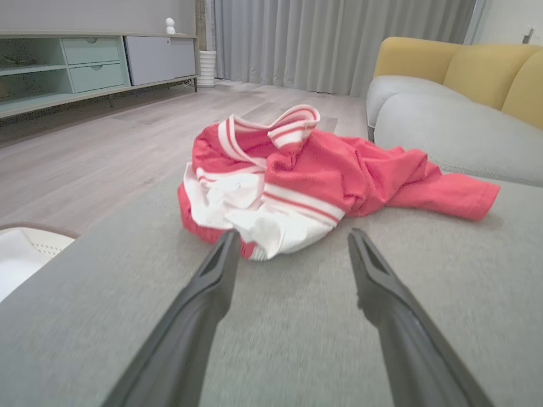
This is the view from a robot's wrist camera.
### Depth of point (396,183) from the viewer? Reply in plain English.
28.5 cm, roughly.

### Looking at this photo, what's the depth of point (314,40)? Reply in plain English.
I'd say 324.8 cm.

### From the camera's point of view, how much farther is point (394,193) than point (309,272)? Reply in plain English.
Estimated 6.5 cm.

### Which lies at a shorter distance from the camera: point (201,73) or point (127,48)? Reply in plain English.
Point (127,48) is nearer.

